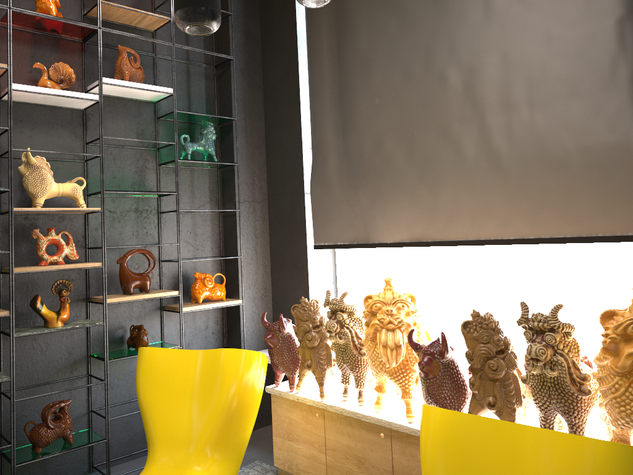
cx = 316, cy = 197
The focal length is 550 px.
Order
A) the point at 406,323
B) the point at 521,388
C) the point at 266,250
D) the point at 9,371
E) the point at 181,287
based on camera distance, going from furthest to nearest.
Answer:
the point at 266,250 → the point at 181,287 → the point at 9,371 → the point at 406,323 → the point at 521,388

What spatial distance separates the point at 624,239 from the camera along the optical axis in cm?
238

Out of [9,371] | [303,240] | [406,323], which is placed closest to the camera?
[406,323]

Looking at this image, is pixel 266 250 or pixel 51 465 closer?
pixel 51 465

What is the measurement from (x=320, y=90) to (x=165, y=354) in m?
2.06

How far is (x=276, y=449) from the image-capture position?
3.17 meters

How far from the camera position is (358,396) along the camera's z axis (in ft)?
9.07

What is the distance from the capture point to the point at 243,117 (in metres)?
4.17

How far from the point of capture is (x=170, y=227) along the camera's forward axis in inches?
153

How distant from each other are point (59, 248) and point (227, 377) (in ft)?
4.70

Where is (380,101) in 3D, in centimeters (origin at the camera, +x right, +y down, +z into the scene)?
(40, -60, 340)

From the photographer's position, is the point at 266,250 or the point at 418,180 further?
the point at 266,250

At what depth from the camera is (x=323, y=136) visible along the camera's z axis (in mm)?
3804

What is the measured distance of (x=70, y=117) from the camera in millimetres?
3479

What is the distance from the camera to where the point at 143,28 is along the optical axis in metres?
3.86

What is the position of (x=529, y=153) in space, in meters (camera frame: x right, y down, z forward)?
(1.05, -0.22, 2.70)

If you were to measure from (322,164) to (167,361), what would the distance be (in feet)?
5.67

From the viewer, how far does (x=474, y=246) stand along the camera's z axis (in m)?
3.24

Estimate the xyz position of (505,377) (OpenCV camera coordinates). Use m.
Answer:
(0.74, 0.70, 2.13)

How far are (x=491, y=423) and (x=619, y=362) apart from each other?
57cm

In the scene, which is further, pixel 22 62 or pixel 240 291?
pixel 240 291

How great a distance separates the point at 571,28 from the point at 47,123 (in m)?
2.99

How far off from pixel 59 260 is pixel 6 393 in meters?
0.79
